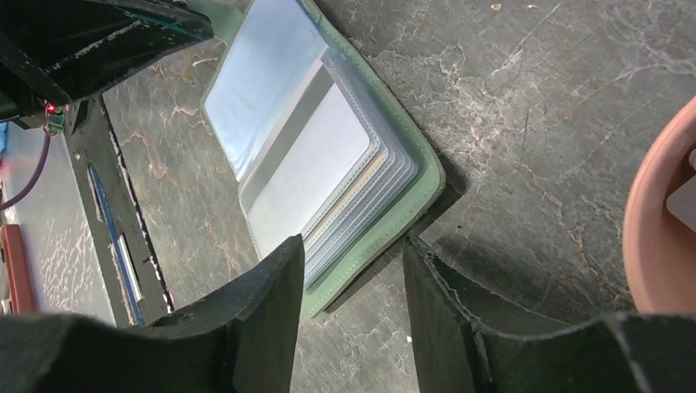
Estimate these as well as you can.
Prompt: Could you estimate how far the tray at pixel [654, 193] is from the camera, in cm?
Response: 7.8

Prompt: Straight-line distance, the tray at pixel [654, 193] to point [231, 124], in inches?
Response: 8.0

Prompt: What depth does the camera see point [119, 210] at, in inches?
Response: 15.3

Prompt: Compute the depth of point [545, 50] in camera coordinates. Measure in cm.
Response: 12.4

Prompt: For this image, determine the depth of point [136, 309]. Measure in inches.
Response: 14.4

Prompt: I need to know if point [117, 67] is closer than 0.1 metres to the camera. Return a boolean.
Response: false

